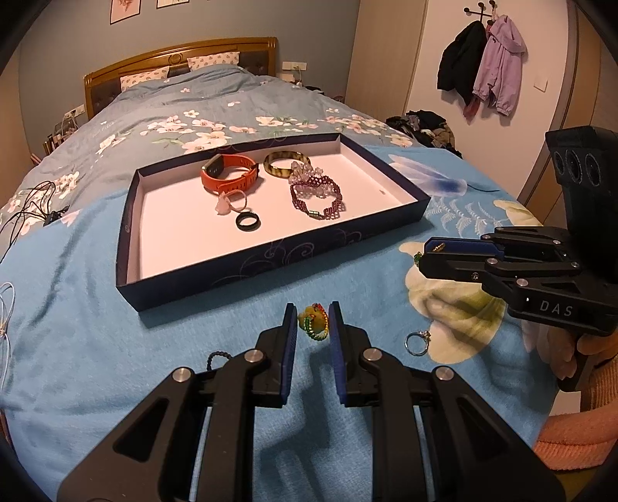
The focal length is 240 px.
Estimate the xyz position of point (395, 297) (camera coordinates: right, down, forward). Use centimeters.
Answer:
(6.6, 3.8, 17.7)

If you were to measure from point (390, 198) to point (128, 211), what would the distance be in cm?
29.2

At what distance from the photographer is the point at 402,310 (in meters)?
0.17

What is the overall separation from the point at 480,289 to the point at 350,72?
2722mm

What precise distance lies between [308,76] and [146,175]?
2425 mm

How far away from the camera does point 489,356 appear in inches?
5.48

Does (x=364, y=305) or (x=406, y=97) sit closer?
(x=364, y=305)

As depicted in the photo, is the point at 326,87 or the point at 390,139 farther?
the point at 326,87

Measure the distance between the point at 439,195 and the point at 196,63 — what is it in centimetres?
203.6

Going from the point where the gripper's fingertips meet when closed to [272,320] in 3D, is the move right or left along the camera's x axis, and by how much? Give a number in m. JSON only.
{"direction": "left", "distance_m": 0.026}

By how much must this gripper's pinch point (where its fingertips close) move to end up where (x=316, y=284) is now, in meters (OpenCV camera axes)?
(0.004, -0.009, 0.048)

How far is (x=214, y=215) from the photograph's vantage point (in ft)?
0.72

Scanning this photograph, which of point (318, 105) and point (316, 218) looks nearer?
point (316, 218)

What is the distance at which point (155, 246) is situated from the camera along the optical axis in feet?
0.60

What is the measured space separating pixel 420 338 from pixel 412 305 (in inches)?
1.15

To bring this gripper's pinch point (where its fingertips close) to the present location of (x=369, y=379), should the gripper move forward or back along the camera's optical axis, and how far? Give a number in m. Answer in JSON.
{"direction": "back", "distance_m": 0.060}

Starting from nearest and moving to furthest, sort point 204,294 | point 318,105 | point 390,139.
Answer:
point 204,294 < point 390,139 < point 318,105

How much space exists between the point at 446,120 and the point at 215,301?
6.217ft

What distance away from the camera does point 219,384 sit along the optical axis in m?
0.06

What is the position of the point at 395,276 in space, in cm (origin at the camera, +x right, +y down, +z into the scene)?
(7.1, 2.3, 19.1)

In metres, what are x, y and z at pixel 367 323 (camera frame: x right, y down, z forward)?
(0.039, 0.052, 0.159)

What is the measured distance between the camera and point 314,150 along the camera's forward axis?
13.05 inches

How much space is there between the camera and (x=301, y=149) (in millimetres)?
322

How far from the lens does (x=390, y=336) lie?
15.3 centimetres

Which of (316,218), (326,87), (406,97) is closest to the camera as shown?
(316,218)

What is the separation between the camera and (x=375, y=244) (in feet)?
0.71

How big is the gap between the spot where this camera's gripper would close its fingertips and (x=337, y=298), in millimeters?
46
